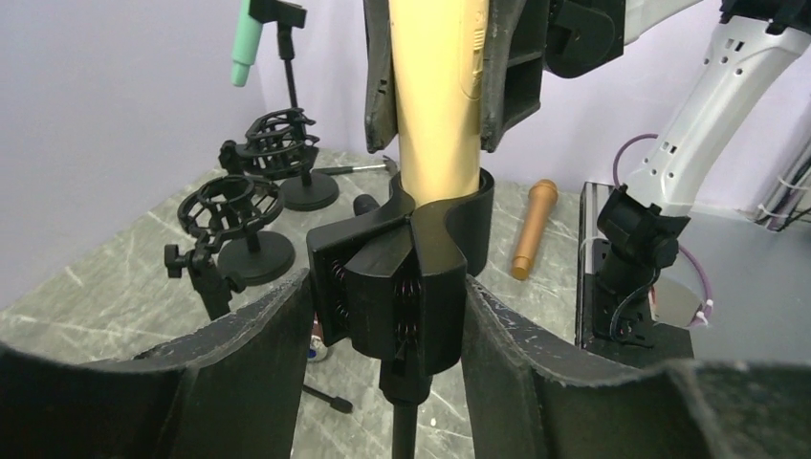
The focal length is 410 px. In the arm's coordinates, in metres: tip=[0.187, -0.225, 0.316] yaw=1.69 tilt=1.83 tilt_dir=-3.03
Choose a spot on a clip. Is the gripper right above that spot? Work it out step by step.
Clip: at (402, 249)
Where the gripper would land: (387, 280)
Error right in the image ≈ 0.006 m
Error up in the image ≈ -0.004 m
Image right, in the arm's axes = (cos(yaw), sin(yaw)) = (cos(1.69), sin(1.69)) = (-0.119, 0.993)
Image up, in the arm's axes = (-sin(yaw), cos(yaw)) = (-0.993, -0.119)
Move = error right × image right + error up × image up = 0.006 × (-0.119, 0.993) + (-0.004) × (-0.993, -0.119) = (0.003, 0.006) m
New position = tip + move = (0.187, -0.225) + (0.003, 0.006) = (0.190, -0.219) m
Distance to move = √(0.003² + 0.006²) = 0.007 m
Lined up (within 0.02 m)? 0.007 < 0.02, so yes
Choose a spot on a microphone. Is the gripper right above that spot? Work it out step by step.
Microphone: at (438, 105)
Where the gripper would land: (387, 280)
Error right in the image ≈ 0.019 m
Error up in the image ≈ 0.029 m
Image right, in the arm's axes = (cos(yaw), sin(yaw)) = (cos(1.69), sin(1.69)) = (-0.119, 0.993)
Image up, in the arm's axes = (-sin(yaw), cos(yaw)) = (-0.993, -0.119)
Move = error right × image right + error up × image up = 0.019 × (-0.119, 0.993) + 0.029 × (-0.993, -0.119) = (-0.031, 0.015) m
New position = tip + move = (0.187, -0.225) + (-0.031, 0.015) = (0.156, -0.210) m
Distance to move = √((-0.031)² + 0.015²) = 0.034 m
Lined up (within 0.02 m)? 0.034 ≥ 0.02, so no
